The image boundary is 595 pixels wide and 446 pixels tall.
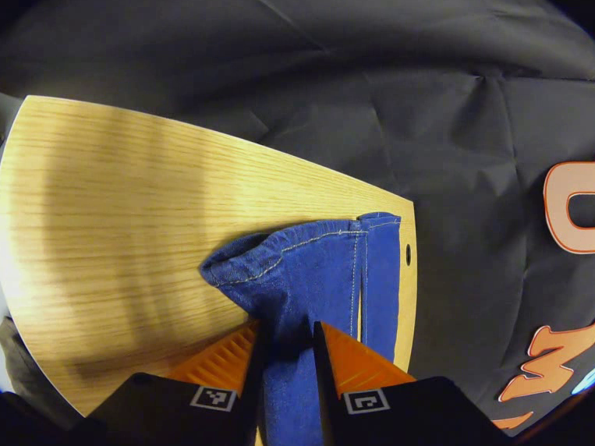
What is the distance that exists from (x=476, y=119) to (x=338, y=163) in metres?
0.48

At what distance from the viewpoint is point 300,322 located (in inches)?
6.42

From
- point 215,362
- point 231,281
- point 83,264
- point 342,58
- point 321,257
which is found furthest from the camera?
point 342,58

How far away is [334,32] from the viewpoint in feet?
1.18

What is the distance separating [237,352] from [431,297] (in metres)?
0.78

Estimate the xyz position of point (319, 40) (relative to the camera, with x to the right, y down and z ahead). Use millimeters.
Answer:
(48, -436, 389)

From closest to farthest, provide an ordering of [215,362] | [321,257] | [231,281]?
[215,362] < [231,281] < [321,257]

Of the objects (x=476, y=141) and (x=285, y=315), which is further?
(x=476, y=141)

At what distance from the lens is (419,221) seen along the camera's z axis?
0.73 metres

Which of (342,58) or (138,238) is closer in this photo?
(138,238)

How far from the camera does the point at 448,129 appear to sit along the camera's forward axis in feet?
1.95

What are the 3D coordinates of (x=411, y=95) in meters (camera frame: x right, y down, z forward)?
(0.329, -0.415, 0.577)

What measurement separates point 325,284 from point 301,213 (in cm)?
6.9

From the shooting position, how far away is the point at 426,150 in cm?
66.5

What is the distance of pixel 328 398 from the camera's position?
0.07 m

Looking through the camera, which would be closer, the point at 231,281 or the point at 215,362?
the point at 215,362

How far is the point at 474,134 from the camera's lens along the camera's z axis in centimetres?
54.8

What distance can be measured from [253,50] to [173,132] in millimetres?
486

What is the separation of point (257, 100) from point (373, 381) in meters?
0.80

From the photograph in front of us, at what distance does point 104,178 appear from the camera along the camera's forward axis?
78 millimetres

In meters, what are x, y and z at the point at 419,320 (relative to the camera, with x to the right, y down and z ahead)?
(0.415, 0.377, 0.721)

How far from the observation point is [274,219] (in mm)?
168

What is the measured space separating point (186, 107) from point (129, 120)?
0.74 m
